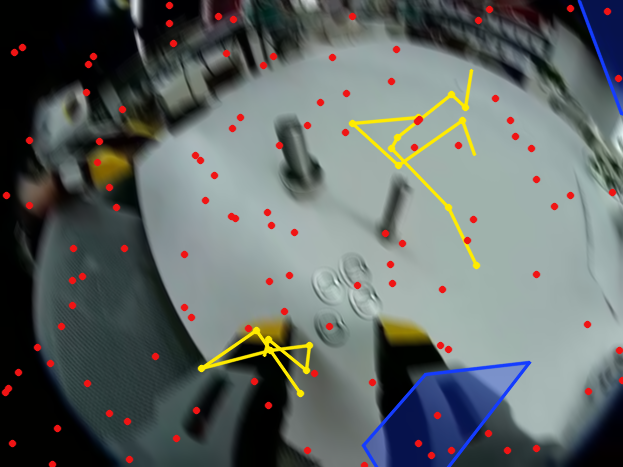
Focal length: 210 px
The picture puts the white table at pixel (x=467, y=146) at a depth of 19.3 cm.
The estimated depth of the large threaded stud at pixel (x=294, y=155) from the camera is 14.8 cm.
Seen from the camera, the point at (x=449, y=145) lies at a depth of 19.6 cm.
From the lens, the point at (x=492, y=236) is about 13.9 cm away.
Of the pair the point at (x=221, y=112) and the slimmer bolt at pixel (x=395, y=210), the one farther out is the point at (x=221, y=112).
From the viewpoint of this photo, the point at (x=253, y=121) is 26.3 cm away.
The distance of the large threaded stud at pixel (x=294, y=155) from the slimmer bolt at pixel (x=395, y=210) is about 8.4 cm.
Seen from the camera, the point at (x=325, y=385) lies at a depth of 10.8 cm.
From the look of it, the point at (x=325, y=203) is 17.5 cm from the camera.
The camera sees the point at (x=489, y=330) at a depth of 10.5 cm.
